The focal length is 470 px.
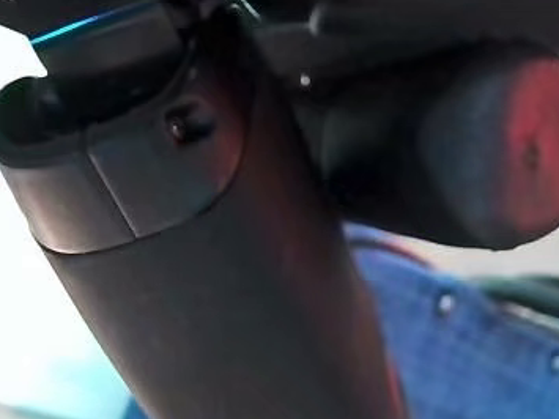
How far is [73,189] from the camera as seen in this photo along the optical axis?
0.07 metres

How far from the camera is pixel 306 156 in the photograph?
0.07 m

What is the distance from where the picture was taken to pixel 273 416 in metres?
0.08

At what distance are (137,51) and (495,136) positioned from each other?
0.167 ft

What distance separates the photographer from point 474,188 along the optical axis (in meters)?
0.07

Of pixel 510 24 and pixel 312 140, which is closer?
pixel 510 24

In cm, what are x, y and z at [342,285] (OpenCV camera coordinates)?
(1.1, 1.3, 8.2)

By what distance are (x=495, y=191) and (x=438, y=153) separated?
1.1cm

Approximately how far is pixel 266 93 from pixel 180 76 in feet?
0.04

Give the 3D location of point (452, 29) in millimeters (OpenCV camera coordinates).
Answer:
(23, -24, 62)

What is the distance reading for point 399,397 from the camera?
0.09m

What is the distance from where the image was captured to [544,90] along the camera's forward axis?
0.218 ft

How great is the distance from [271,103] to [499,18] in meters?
0.03

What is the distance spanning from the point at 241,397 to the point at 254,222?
3.3 centimetres

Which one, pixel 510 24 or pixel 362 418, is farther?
pixel 362 418

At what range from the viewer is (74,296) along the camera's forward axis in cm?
7.7

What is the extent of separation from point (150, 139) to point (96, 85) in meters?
0.01

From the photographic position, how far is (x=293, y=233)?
0.07 meters

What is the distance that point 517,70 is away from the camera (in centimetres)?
6.5

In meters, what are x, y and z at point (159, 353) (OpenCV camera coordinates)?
(-0.018, 0.023, 0.078)
